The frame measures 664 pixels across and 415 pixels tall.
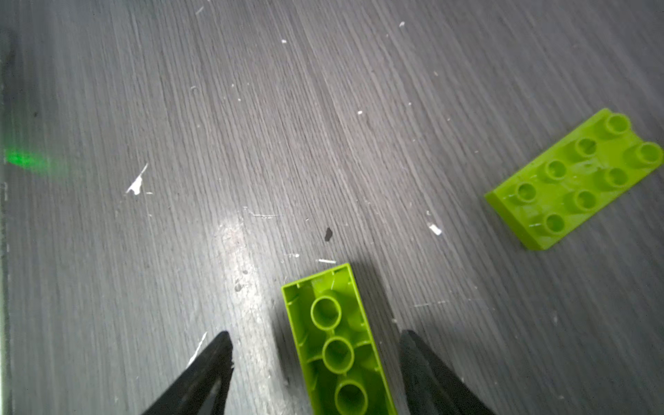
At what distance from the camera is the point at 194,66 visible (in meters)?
0.156

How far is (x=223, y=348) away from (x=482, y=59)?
0.591 feet

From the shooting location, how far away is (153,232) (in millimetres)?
140

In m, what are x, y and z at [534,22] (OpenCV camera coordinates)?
(0.118, -0.095, 0.127)

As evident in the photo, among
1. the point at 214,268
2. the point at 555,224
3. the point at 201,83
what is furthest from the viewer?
the point at 201,83

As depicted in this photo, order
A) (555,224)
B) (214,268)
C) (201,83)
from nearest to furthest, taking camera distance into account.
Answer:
1. (555,224)
2. (214,268)
3. (201,83)

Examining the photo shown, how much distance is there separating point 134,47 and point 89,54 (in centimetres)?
3.7

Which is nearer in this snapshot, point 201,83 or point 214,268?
point 214,268

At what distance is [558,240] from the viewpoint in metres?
0.101

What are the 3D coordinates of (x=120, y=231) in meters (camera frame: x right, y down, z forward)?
(-0.123, 0.013, 0.144)

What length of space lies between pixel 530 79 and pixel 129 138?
0.240m

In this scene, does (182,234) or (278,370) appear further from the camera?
(182,234)

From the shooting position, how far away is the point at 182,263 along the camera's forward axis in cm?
13.4

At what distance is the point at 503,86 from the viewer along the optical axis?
0.407ft

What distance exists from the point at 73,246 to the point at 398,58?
0.227 metres

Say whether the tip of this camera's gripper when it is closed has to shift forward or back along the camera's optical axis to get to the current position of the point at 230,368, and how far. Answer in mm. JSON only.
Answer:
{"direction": "back", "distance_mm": 23}

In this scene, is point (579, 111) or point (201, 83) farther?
point (201, 83)

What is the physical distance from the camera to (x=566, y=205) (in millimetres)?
102

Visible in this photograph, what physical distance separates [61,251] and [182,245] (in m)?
0.085

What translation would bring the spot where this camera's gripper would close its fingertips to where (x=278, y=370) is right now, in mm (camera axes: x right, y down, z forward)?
(-19, 26, 23)

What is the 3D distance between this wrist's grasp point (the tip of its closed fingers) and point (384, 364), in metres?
0.040

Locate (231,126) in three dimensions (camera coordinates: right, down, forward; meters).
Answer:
(-0.055, -0.048, 0.144)

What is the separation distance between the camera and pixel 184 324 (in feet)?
0.421

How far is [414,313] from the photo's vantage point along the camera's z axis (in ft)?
0.368

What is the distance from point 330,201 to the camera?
5.02 inches

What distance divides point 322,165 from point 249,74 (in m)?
0.075

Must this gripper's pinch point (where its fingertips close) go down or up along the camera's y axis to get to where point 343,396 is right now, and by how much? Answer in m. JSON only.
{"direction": "down", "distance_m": 0.022}
